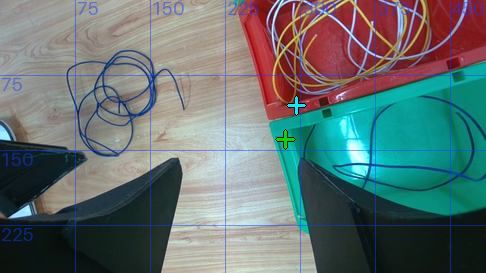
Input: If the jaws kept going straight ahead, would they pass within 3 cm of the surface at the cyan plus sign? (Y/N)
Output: N
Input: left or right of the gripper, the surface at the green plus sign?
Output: Right
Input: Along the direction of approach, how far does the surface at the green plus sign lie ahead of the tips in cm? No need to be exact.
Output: Roughly 7 cm
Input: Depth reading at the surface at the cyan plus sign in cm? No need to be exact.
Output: Roughly 21 cm
